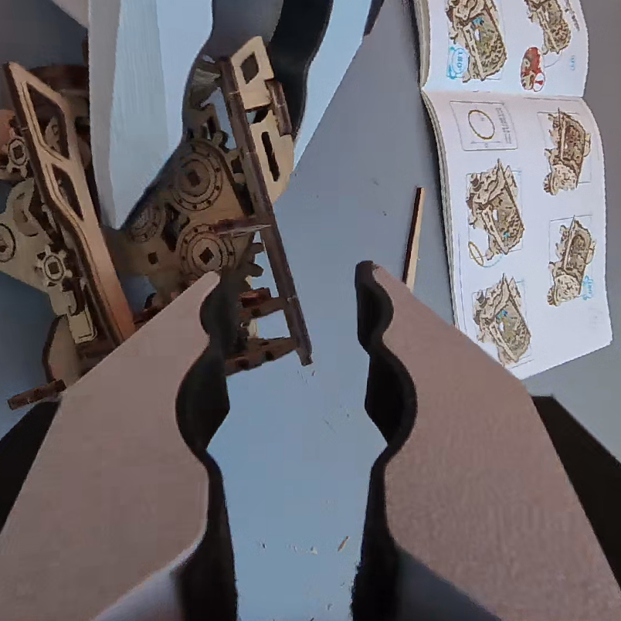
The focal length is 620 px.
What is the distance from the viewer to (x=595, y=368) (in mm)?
381

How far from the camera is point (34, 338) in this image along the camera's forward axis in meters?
0.193

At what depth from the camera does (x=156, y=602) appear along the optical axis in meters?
0.066

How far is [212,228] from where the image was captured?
163 mm

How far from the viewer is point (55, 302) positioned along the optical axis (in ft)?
0.521

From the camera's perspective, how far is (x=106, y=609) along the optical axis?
64mm

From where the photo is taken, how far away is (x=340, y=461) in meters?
0.261

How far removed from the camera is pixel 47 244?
155 mm
